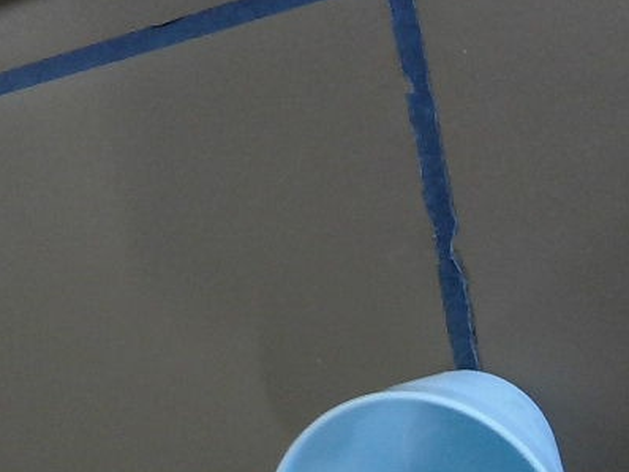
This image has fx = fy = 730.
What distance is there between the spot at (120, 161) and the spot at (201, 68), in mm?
51 millimeters
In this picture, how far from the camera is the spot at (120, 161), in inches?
11.9 inches
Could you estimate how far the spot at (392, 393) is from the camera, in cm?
17.9 centimeters
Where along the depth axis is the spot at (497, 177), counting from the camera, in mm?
246 millimeters
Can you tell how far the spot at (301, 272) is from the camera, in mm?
274 millimeters
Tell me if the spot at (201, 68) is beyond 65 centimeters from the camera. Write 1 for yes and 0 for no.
0
